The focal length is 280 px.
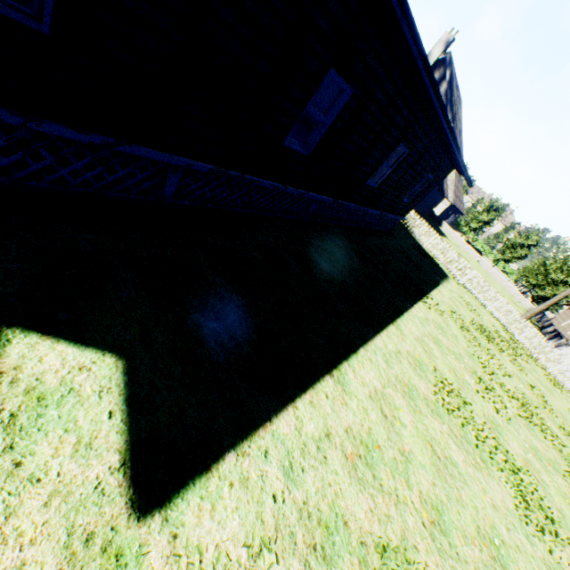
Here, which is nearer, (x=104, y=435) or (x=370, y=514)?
(x=104, y=435)

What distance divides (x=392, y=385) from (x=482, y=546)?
2734 mm

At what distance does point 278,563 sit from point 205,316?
295 centimetres

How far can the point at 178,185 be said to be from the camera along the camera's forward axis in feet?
17.8

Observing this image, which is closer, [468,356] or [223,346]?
[223,346]

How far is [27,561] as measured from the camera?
1.95 meters

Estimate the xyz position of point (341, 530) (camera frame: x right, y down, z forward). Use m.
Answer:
(0.68, 2.94, 3.41)

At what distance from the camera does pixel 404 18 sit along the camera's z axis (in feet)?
12.3

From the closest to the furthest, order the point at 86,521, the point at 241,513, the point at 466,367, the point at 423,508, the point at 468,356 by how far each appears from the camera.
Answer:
the point at 86,521
the point at 241,513
the point at 423,508
the point at 466,367
the point at 468,356

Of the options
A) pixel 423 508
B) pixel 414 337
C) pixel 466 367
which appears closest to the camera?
pixel 423 508

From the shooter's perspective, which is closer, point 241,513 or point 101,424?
point 101,424

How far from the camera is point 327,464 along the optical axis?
3.89 m

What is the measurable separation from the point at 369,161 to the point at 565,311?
63.5 meters

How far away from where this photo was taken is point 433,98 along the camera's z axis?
579cm

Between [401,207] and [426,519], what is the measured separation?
1366 cm

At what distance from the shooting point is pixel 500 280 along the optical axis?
41.8 metres

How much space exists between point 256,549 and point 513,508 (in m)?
6.18

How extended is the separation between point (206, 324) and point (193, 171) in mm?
4733

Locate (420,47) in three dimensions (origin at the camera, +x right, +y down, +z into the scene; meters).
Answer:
(2.04, -3.57, 4.29)

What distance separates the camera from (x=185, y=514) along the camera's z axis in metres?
2.63

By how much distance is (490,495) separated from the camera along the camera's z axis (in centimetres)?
568

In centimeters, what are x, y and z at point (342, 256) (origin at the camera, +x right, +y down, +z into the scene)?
(195, -98, 966)

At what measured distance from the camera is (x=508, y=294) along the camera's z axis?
128 ft
